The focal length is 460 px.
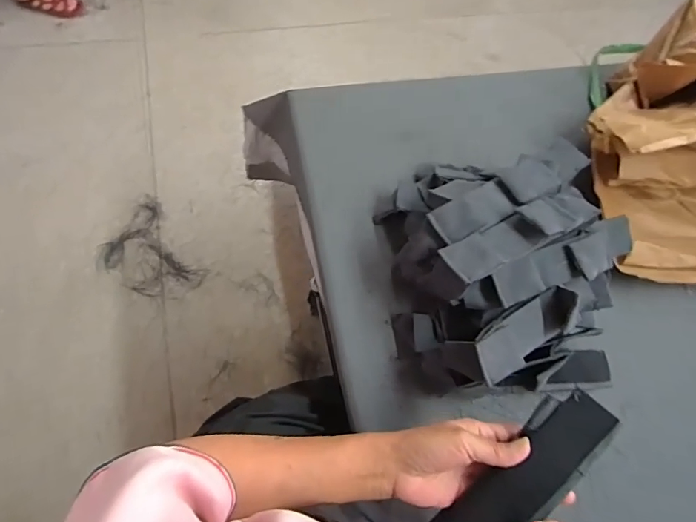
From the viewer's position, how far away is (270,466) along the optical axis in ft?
1.148

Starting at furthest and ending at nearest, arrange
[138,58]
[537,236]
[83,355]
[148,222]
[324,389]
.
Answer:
[138,58] > [148,222] > [83,355] > [324,389] > [537,236]

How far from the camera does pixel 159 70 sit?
5.974ft

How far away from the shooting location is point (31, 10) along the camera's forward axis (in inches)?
73.39

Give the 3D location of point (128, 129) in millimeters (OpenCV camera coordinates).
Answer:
(-821, -489, 1686)

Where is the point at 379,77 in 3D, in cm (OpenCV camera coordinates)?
(12.0, -74.3, 190.8)

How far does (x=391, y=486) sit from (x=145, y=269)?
4.230 feet

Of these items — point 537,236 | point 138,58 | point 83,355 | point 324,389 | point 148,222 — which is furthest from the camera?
point 138,58

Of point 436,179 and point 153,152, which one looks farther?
point 153,152

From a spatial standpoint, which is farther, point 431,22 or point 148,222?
point 431,22

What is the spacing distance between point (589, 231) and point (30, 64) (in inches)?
84.07

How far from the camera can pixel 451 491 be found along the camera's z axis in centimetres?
38.8

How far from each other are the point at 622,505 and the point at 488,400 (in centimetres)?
17.3

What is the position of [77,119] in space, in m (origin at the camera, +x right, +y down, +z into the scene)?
(-1.026, -0.533, 1.700)

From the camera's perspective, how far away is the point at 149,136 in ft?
5.538

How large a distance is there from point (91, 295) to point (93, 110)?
76.6 centimetres

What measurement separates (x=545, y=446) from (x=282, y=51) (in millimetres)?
1844

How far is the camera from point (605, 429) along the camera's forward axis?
36.9 cm

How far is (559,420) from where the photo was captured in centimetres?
37.7

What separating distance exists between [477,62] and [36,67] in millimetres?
1815

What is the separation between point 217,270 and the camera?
1476mm

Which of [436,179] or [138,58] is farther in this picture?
[138,58]

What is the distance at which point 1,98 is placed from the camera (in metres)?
1.724
